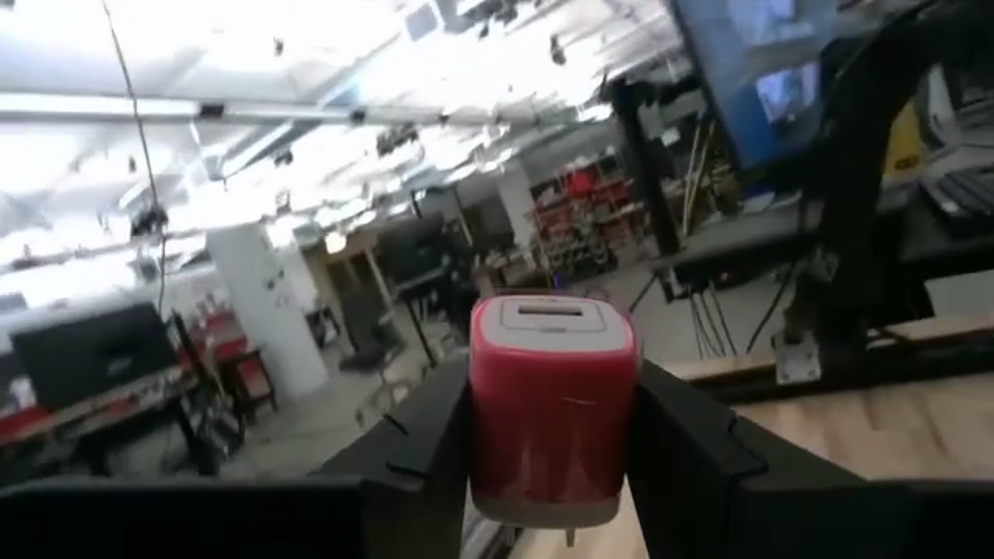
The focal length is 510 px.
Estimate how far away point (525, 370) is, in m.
0.083
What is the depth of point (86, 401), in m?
2.460
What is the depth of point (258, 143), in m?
4.211
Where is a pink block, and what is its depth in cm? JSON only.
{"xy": [552, 406], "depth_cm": 8.3}
